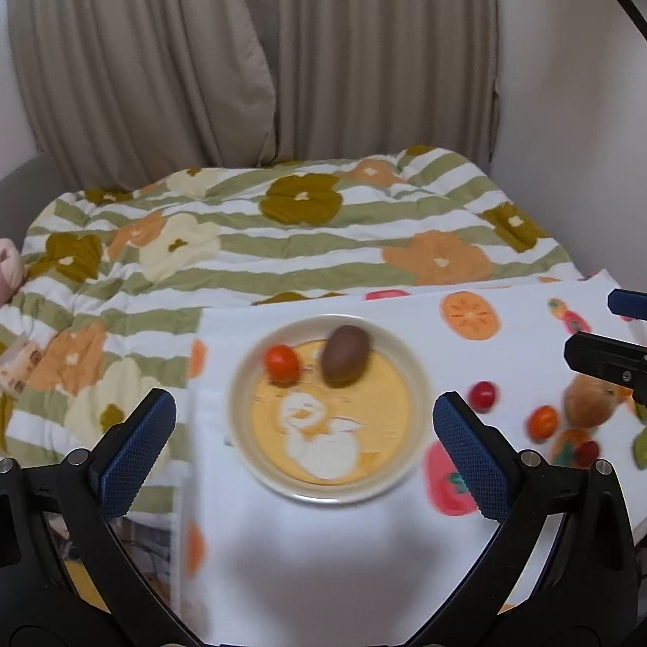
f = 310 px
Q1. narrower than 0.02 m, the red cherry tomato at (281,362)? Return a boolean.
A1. false

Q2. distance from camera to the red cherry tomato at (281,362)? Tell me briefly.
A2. Looks like 0.293 m.

